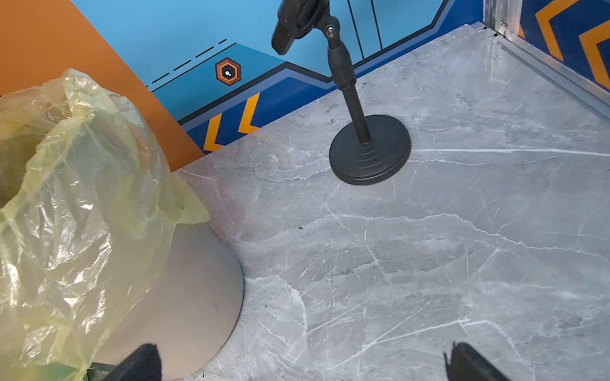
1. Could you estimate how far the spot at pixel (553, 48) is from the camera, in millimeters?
445
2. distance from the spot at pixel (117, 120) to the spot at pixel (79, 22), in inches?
12.7
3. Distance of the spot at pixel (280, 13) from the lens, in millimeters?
278
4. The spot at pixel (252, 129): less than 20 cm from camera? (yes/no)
No
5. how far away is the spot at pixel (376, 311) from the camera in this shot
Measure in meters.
0.299
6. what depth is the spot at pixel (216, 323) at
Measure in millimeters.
321
